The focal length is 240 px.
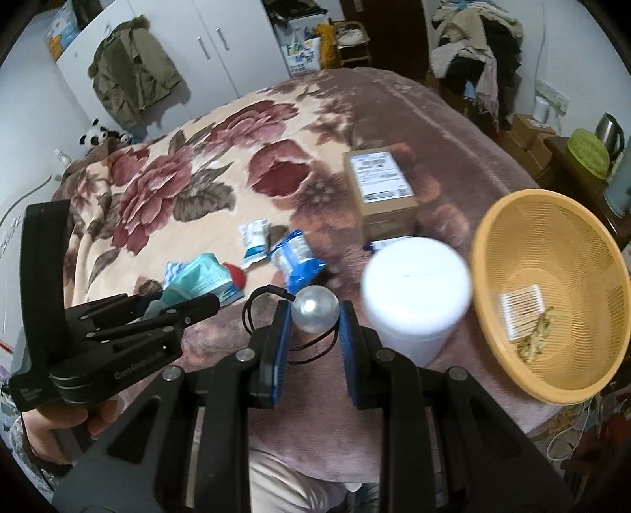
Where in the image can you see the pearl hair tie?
(314, 310)

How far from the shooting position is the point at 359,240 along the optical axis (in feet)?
1.312

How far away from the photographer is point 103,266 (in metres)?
0.594

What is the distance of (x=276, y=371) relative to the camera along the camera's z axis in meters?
0.074

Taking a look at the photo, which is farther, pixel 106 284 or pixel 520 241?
pixel 106 284

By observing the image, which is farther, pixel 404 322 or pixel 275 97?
pixel 275 97

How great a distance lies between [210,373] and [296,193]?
0.450 metres

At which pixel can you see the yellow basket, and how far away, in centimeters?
[489,253], 22.3 centimeters

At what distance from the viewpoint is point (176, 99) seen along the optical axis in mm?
1277

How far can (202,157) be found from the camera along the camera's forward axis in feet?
2.440

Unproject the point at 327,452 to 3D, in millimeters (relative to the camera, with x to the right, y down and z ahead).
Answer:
(20, 251, 226)

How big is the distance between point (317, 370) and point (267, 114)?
85.1 centimetres

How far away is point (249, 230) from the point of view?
43.3cm

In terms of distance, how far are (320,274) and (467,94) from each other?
4.929ft

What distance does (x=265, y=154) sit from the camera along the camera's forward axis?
24.39 inches

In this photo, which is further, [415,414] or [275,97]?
[275,97]

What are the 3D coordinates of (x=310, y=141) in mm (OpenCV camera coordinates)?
(-2, -282, 579)

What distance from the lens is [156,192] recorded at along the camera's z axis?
2.455 feet

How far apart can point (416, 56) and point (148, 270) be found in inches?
102.15
